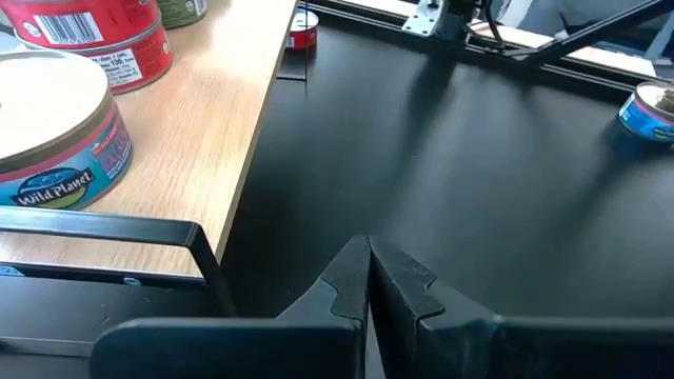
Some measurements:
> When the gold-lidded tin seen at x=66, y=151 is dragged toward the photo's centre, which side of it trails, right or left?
left
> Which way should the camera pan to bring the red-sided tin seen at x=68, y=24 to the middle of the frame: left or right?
left
